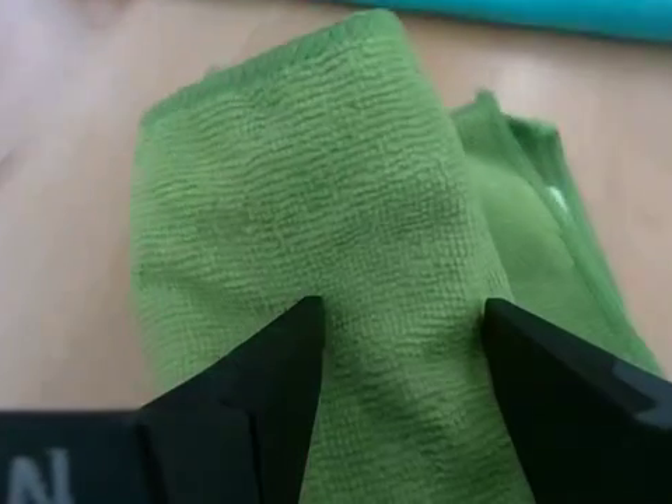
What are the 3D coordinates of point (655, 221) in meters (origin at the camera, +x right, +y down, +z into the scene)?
(0.101, -0.010, 0.138)

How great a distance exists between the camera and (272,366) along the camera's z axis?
0.239 ft

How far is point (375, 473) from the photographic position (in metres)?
0.104

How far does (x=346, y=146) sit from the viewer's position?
0.343 feet

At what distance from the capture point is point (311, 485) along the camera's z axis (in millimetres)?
105

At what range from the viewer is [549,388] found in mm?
74

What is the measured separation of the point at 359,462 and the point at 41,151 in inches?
4.88

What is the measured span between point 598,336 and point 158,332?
11.5 centimetres

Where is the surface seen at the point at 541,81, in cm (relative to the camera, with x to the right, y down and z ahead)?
(7.2, -6.0, 15.6)

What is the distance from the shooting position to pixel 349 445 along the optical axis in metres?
0.105

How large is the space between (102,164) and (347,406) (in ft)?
0.322

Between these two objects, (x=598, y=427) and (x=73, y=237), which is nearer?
(x=598, y=427)

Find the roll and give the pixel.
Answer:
(634,14)

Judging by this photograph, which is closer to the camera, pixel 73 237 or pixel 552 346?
pixel 552 346

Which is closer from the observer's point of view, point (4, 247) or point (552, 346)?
point (552, 346)

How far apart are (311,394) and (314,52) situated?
7.7 centimetres

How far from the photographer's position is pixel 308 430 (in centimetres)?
9.2

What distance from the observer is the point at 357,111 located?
0.104 m
